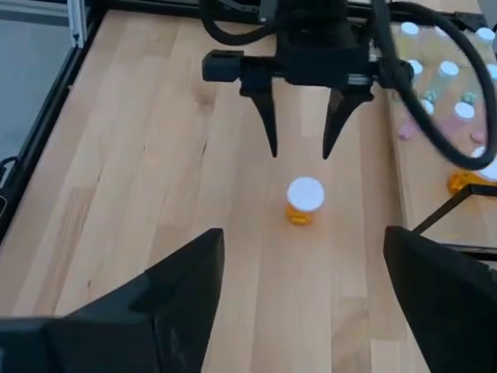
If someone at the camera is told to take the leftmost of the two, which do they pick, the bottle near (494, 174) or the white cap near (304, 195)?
The white cap

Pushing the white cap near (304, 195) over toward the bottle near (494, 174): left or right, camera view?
Right

